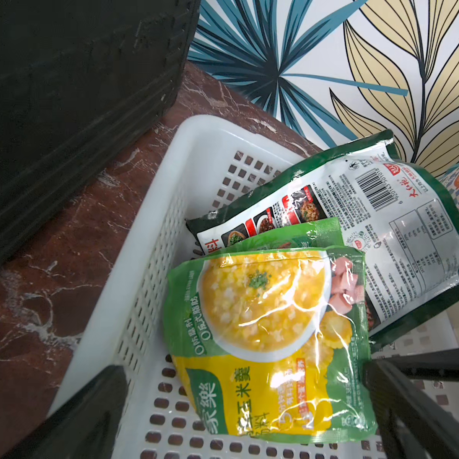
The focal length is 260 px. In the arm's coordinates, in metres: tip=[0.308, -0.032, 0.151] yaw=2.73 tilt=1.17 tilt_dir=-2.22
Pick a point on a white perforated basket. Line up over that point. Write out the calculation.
White perforated basket: pixel (218, 161)
Where the gripper would land: (161, 402)
Gap right in the picture ≈ 0.001 m
Gap up in the picture ≈ 0.170 m
Picture right, in the arm's axes = (cos(yaw), sin(yaw)) = (cos(2.73), sin(2.73)) = (-0.916, 0.400)
Picture up, in the arm's axes = (-sin(yaw), cos(yaw)) = (-0.400, -0.916)
Move = gap right × picture right + gap up × picture up = 0.001 × (-0.916, 0.400) + 0.170 × (-0.400, -0.916) = (-0.069, -0.155) m
Goal = tip + move = (0.308, -0.032) + (-0.069, -0.155) = (0.239, -0.187) m
Distance to move = √((-0.069)² + (-0.155)²) = 0.170 m
Lined up to begin with (within 0.02 m)? 0.170 ≥ 0.02, so no
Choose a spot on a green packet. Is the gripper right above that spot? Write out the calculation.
Green packet: pixel (266, 324)
Where the gripper would land: (161, 402)
Gap right in the picture ≈ 0.045 m
Gap up in the picture ≈ 0.038 m
Picture right, in the arm's axes = (cos(yaw), sin(yaw)) = (cos(2.73), sin(2.73)) = (-0.916, 0.400)
Picture up, in the arm's axes = (-sin(yaw), cos(yaw)) = (-0.400, -0.916)
Move = gap right × picture right + gap up × picture up = 0.045 × (-0.916, 0.400) + 0.038 × (-0.400, -0.916) = (-0.056, -0.017) m
Goal = tip + move = (0.308, -0.032) + (-0.056, -0.017) = (0.252, -0.049) m
Distance to move = √((-0.056)² + (-0.017)²) = 0.059 m
Lined up (within 0.02 m)? 0.059 ≥ 0.02, so no
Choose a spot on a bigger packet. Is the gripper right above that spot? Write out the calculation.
Bigger packet: pixel (394, 207)
Where the gripper would land: (161, 402)
Gap right in the picture ≈ 0.133 m
Gap up in the picture ≈ 0.121 m
Picture right, in the arm's axes = (cos(yaw), sin(yaw)) = (cos(2.73), sin(2.73)) = (-0.916, 0.400)
Picture up, in the arm's axes = (-sin(yaw), cos(yaw)) = (-0.400, -0.916)
Move = gap right × picture right + gap up × picture up = 0.133 × (-0.916, 0.400) + 0.121 × (-0.400, -0.916) = (-0.170, -0.058) m
Goal = tip + move = (0.308, -0.032) + (-0.170, -0.058) = (0.138, -0.090) m
Distance to move = √((-0.170)² + (-0.058)²) = 0.180 m
Lined up (within 0.02 m)? 0.180 ≥ 0.02, so no
